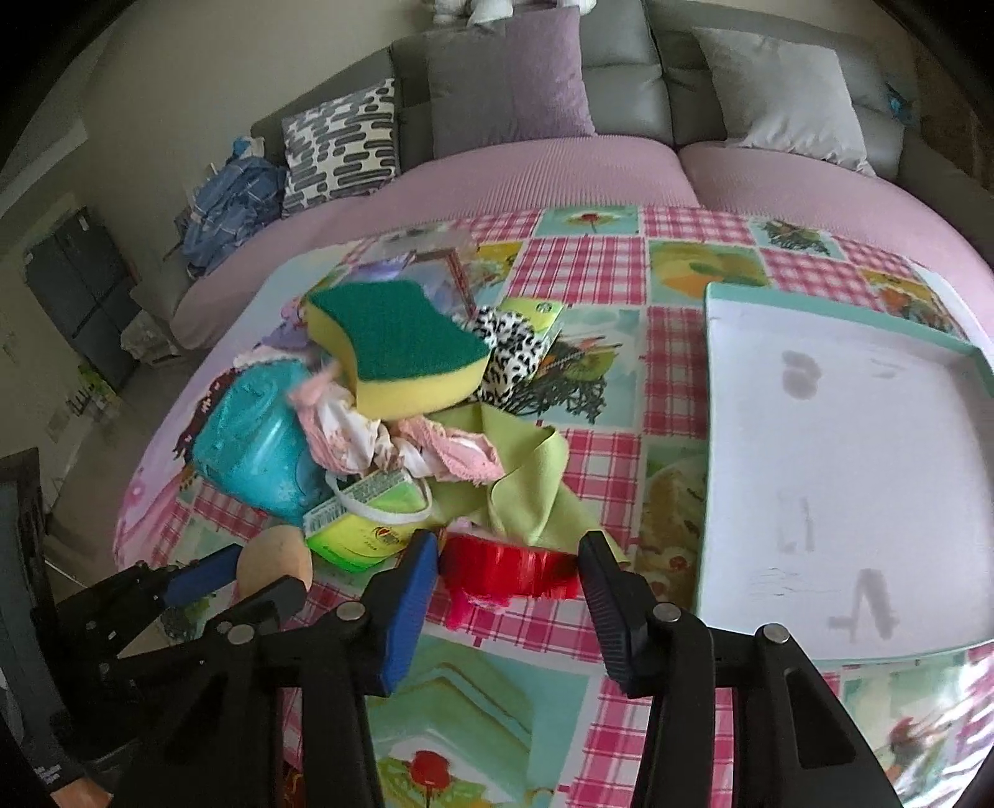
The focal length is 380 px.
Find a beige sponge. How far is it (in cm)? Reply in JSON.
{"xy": [273, 559], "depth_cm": 15.3}
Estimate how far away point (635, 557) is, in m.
0.172
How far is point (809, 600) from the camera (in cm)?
12.6
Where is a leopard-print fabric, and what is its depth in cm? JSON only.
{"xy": [510, 354], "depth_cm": 21.1}
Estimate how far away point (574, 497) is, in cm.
19.0
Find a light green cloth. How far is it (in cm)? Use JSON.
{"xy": [528, 472], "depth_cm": 18.9}
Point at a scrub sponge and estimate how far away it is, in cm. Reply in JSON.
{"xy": [397, 347], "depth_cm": 17.3}
